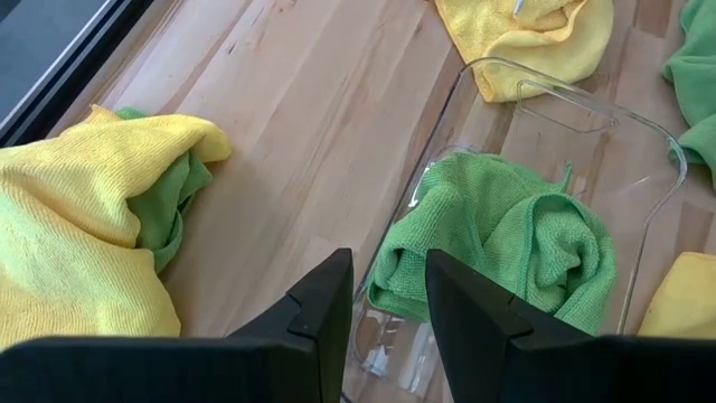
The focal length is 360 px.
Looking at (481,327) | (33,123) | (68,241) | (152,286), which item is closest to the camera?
(481,327)

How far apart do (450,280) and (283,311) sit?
39 mm

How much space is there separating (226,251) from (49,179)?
13.6cm

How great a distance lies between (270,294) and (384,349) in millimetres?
107

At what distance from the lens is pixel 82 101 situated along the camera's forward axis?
0.35 m

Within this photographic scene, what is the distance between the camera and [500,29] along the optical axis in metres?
0.40

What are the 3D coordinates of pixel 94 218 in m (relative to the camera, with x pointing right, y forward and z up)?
(-0.172, 0.232, -0.009)

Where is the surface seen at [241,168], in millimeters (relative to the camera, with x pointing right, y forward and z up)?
(-113, 343, 34)

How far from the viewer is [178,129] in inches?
10.88

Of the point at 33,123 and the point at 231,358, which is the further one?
the point at 33,123

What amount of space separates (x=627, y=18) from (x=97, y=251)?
0.57m

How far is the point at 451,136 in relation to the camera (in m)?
0.36

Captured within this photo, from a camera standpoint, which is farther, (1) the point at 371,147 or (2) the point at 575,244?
(1) the point at 371,147

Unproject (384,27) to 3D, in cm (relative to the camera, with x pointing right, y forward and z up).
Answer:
(2.6, 39.9, 19.6)

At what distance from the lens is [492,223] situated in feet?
0.89

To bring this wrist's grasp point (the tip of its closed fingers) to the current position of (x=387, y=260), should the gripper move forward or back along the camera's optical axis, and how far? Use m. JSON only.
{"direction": "forward", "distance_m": 0.130}

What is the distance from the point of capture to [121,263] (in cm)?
24.5

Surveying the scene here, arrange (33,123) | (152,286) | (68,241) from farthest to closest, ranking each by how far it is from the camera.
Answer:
(33,123)
(152,286)
(68,241)

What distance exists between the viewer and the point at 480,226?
10.62 inches

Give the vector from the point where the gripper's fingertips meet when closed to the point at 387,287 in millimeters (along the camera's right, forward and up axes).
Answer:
(8, 141, -38)

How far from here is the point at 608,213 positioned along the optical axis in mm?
347

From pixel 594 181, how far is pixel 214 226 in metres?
0.37

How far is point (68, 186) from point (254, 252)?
142 mm

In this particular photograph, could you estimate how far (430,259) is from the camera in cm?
10.0

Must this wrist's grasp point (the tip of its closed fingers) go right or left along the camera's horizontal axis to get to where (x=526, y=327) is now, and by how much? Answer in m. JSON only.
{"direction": "right", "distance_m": 0.019}

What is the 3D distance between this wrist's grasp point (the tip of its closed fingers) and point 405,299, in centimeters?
15.9

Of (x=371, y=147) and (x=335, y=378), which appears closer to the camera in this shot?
(x=335, y=378)
